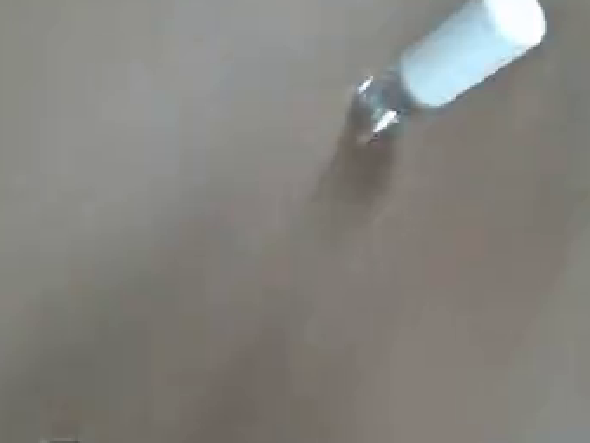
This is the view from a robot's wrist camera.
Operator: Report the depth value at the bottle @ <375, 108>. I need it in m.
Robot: Its depth is about 0.637m.
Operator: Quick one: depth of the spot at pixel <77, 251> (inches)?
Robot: Somewhere near 19.1in.
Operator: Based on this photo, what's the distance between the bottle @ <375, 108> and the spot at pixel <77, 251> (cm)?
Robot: 30.5cm or so.
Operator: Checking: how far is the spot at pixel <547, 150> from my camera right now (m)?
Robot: Estimated at 0.786m.
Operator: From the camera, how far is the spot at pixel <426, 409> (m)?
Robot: Roughly 0.590m.
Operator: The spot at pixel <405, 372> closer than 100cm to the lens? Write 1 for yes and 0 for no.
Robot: 1
